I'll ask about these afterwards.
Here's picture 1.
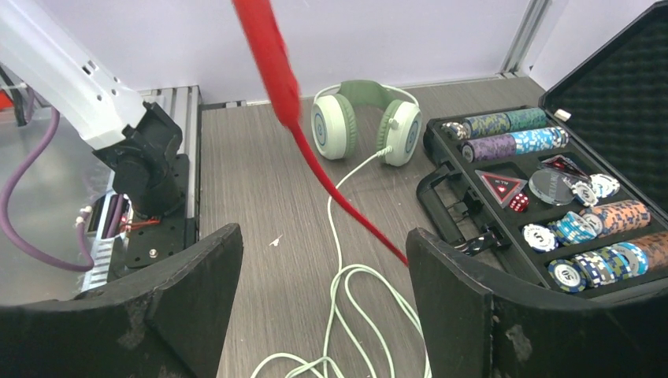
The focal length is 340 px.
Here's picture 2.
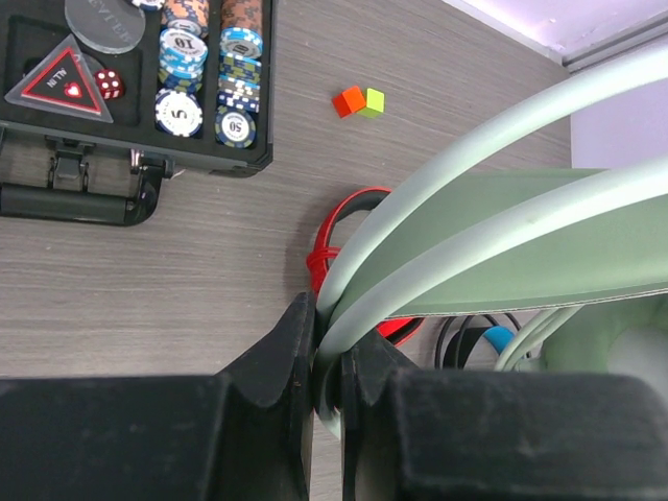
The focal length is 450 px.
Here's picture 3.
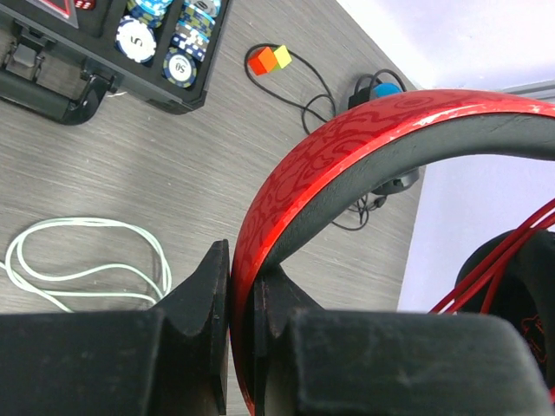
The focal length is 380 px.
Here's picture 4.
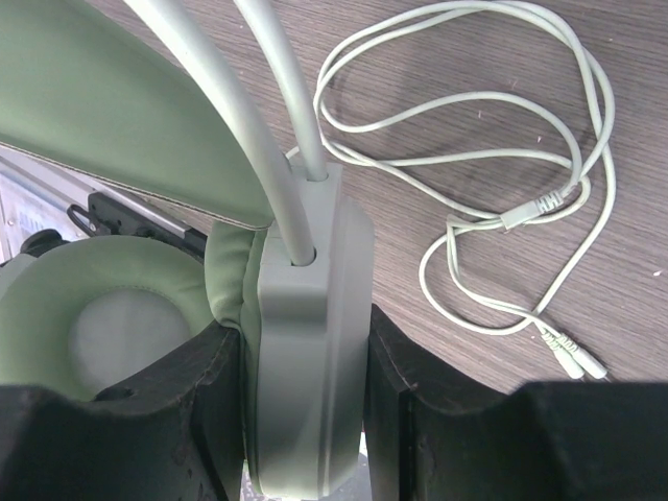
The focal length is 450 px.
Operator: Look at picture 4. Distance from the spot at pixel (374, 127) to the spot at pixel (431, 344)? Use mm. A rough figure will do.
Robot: About 161 millimetres, straight-line.
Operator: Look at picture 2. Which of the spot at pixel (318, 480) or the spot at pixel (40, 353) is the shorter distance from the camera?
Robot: The spot at pixel (40, 353), I think.
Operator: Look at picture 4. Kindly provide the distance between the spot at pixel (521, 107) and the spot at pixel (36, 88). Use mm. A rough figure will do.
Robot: Close to 234 millimetres.
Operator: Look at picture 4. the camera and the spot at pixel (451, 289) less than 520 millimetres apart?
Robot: Yes
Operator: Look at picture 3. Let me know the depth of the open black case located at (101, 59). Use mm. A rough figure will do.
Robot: I'd estimate 330 millimetres.
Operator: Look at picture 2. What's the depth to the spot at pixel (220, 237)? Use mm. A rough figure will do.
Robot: 450 millimetres, roughly.
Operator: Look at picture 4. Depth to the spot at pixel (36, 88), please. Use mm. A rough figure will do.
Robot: Somewhere near 81 millimetres.
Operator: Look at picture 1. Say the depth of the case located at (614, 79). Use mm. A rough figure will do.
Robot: Looks like 526 millimetres.
